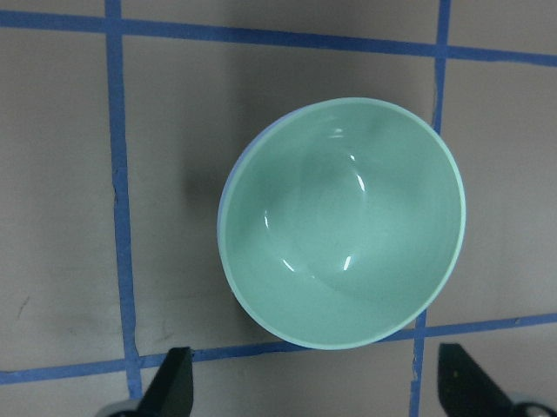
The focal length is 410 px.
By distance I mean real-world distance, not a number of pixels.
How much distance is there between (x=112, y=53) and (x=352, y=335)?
0.818 ft

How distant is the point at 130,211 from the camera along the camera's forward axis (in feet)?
0.967

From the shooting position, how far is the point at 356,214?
0.318 metres

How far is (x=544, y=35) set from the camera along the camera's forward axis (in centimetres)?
34.0

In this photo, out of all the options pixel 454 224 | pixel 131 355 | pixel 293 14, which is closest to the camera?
pixel 454 224

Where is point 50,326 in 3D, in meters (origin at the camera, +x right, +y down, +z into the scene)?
(-0.173, 0.088, 0.299)

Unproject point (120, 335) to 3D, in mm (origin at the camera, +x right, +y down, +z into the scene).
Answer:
(-127, 99, 312)

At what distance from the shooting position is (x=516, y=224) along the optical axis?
375mm

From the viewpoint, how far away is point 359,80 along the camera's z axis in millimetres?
312

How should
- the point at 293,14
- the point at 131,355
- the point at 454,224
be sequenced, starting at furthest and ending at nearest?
the point at 131,355 > the point at 293,14 > the point at 454,224

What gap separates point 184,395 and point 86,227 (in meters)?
0.202

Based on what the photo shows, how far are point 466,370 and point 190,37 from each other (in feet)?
0.844

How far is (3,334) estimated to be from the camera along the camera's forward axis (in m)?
0.293

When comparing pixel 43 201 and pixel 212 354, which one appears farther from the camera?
pixel 212 354

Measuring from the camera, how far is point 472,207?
36.0 centimetres

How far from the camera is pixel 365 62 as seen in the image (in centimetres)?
31.0

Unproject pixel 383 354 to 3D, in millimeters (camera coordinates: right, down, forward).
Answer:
(89, 134, 371)

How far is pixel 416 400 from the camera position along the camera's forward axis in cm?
38.9

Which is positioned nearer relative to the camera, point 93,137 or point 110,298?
point 93,137

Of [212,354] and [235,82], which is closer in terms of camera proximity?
[235,82]

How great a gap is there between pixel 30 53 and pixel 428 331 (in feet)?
1.260

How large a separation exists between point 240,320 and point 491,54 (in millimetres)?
300

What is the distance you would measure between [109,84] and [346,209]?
19.2 cm
